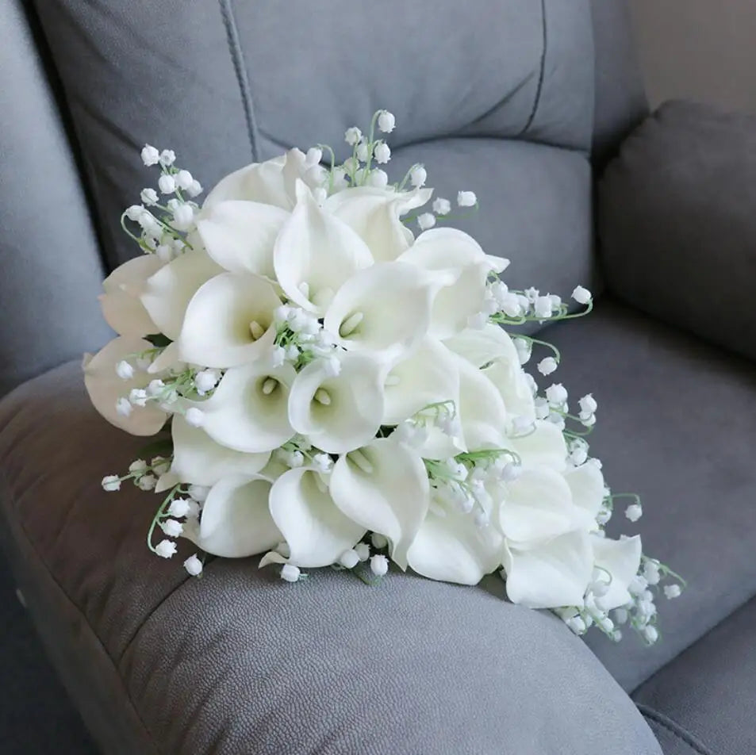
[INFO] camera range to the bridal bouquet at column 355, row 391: 699 mm
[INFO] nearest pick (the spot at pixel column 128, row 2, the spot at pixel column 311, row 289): the spot at pixel column 311, row 289
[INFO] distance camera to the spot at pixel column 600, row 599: 819 mm
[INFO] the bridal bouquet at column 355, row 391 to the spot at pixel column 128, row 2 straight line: 359 mm
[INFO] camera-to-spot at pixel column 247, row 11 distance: 926 mm
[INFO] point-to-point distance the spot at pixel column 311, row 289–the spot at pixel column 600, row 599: 279 mm
